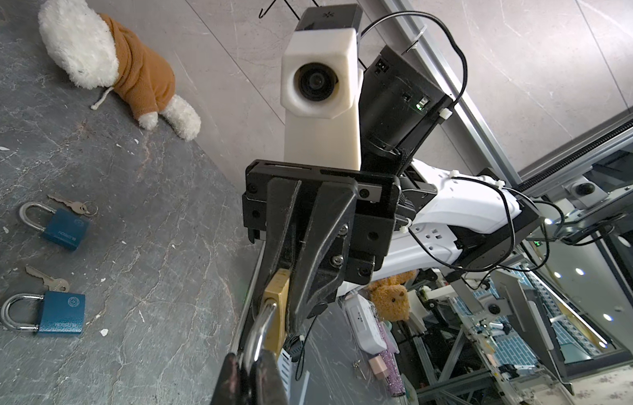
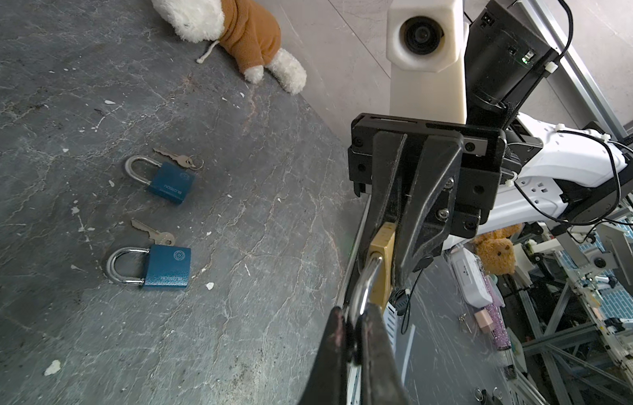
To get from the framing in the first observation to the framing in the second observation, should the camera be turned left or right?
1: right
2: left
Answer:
2
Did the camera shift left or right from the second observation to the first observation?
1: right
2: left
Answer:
1
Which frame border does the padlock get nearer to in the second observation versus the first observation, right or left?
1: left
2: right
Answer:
2
